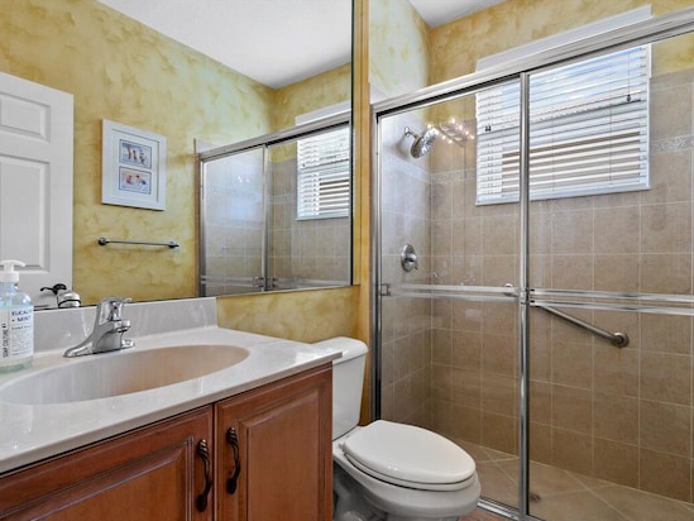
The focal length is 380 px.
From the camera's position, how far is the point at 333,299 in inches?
70.2

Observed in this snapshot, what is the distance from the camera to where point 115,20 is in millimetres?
1009

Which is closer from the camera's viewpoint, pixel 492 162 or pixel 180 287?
pixel 180 287

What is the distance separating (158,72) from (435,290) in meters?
1.56

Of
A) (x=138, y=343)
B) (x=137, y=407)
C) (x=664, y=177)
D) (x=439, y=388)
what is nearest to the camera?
(x=137, y=407)

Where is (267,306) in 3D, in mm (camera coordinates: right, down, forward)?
(-300, 174, 1433)

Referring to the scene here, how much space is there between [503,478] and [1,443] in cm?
195

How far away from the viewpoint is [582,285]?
1.75m

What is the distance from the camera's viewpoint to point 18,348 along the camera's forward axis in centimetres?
73

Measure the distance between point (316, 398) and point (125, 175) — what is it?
777 millimetres

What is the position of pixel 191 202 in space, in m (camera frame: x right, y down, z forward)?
(-0.48, -0.18, 1.17)

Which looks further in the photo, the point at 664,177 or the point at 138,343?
the point at 664,177

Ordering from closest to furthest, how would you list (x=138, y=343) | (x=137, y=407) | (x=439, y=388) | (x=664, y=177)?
(x=137, y=407), (x=138, y=343), (x=664, y=177), (x=439, y=388)

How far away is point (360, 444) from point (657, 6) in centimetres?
247

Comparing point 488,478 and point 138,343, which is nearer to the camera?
point 138,343

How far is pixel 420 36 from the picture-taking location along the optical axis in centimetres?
248

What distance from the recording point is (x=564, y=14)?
213 centimetres

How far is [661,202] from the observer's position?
1634 mm

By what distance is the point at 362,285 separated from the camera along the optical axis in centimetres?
195

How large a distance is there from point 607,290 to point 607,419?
614mm

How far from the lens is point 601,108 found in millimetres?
1793

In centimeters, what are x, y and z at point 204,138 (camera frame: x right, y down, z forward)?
(-45, -39, 121)

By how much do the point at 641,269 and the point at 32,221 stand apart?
214 centimetres
